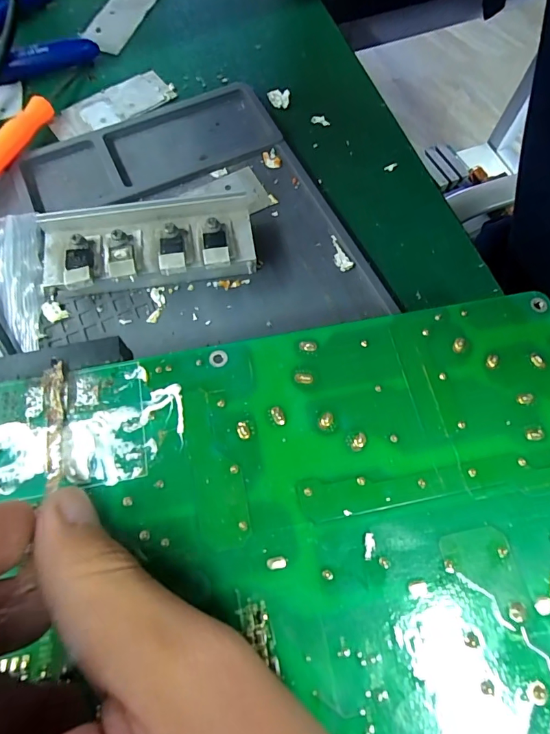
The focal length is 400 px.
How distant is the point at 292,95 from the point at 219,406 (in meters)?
0.192

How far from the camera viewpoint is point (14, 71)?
22.9 centimetres

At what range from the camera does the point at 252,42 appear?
0.806ft

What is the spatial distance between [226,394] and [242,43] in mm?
235

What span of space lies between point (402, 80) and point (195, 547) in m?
1.573

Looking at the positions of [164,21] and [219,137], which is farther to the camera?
[164,21]

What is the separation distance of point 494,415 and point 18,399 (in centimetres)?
15.3

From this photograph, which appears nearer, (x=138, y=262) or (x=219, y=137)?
(x=138, y=262)

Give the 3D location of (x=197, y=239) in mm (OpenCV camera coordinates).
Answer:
(-33, -55, 174)

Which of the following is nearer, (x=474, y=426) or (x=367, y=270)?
(x=474, y=426)

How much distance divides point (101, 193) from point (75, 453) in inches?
5.63

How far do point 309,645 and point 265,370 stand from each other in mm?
78

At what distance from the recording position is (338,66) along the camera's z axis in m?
0.236

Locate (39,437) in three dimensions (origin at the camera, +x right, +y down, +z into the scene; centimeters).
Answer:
(-7.2, 2.1, 12.2)

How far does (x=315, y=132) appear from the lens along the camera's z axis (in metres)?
0.221

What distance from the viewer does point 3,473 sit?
11.9 centimetres

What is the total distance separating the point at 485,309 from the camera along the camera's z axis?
144 millimetres

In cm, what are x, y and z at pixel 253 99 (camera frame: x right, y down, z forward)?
(-1.2, -14.9, 22.4)

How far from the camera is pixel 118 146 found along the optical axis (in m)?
0.214

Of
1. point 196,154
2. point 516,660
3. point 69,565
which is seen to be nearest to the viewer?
point 69,565

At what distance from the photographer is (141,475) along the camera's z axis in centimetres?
12.0

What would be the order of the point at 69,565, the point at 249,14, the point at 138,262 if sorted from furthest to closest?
1. the point at 249,14
2. the point at 138,262
3. the point at 69,565

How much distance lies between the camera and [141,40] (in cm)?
24.7
